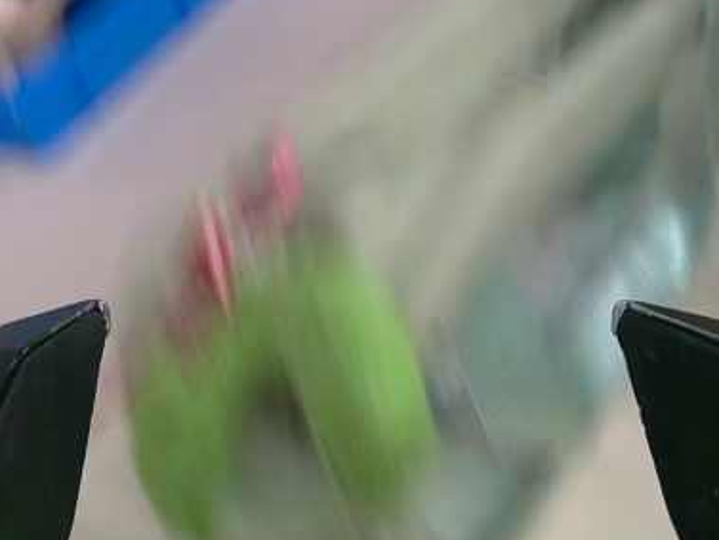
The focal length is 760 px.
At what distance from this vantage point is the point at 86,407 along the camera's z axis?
0.093 metres

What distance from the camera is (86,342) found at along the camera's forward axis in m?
0.094

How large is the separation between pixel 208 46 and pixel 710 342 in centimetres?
50.4

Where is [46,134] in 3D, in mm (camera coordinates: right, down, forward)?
(-196, -85, 458)

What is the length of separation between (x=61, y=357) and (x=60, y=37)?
0.527m

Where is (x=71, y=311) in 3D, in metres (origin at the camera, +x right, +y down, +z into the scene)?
(-0.037, 0.006, 0.095)

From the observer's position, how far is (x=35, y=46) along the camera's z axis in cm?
53.3

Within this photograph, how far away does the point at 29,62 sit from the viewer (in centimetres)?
53.4

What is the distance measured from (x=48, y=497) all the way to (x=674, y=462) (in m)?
0.074

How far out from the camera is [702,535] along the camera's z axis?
87 mm

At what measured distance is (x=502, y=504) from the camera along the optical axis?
9.20 inches

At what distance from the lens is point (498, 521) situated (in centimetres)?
23.7

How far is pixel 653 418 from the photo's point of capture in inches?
3.94
